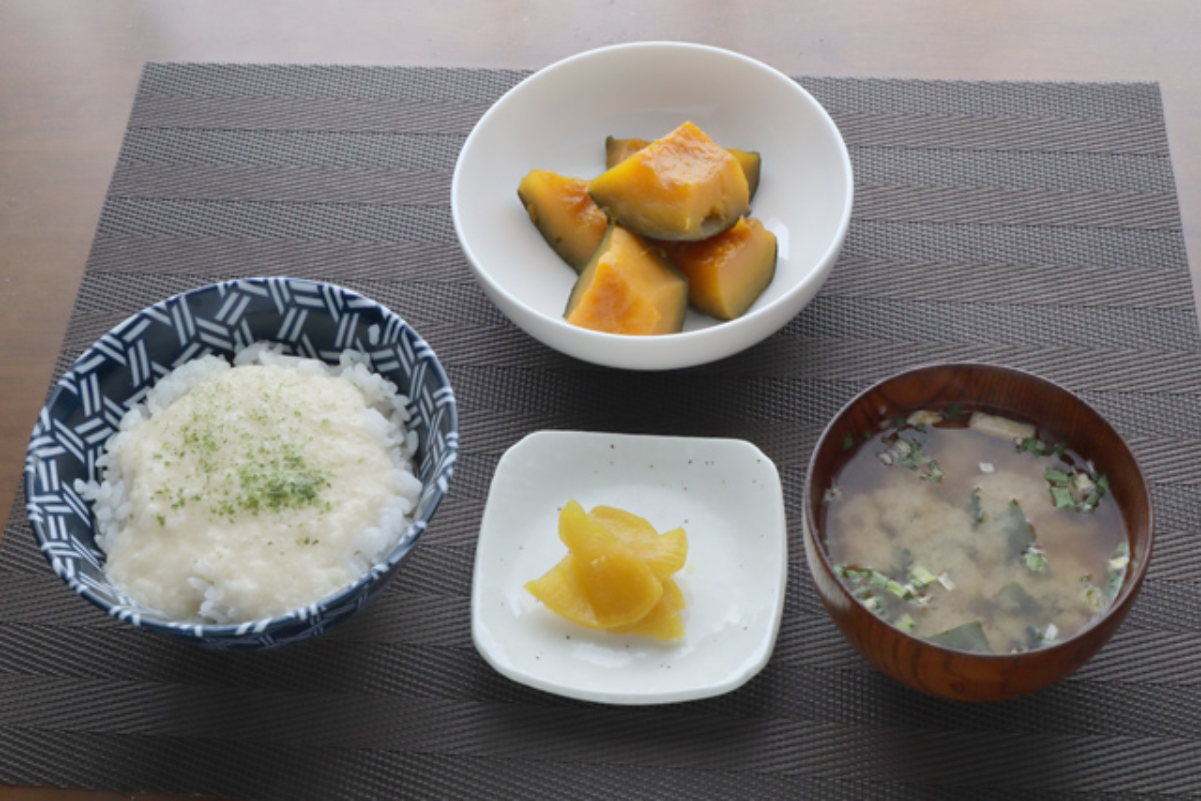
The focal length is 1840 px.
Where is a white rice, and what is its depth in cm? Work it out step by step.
Pixel: (252, 486)
Edge pixels: (98, 543), (406, 430)
Span in pixels = √((406 − 98)² + (543 − 430)²) = 328 px
Real span ≈ 11.0 cm
Distance from the camera = focal length × real span / span in pixels = 1840 × 11.0 / 328 = 61.7 cm
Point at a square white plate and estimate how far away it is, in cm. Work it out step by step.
Pixel: (667, 499)
Edge pixels: (475, 578), (787, 552)
Span in pixels = √((787 − 475)² + (578 − 552)²) = 313 px
Real span ≈ 10.8 cm
Distance from the camera = focal length × real span / span in pixels = 1840 × 10.8 / 313 = 63.5 cm
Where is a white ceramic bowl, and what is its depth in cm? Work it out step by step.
Pixel: (650, 109)
Edge pixels: (451, 199), (849, 169)
Span in pixels = √((849 − 451)² + (199 − 169)²) = 399 px
Real span ≈ 15.5 cm
Distance from the camera = focal length × real span / span in pixels = 1840 × 15.5 / 399 = 71.5 cm
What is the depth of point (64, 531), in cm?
60.3
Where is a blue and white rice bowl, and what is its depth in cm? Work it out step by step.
Pixel: (228, 334)
Edge pixels: (29, 496), (438, 361)
Span in pixels = √((438 − 29)² + (496 − 361)²) = 431 px
Real span ≈ 14.9 cm
Distance from the camera = focal length × real span / span in pixels = 1840 × 14.9 / 431 = 63.6 cm
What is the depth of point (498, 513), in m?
0.65
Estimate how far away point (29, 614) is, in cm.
64.8
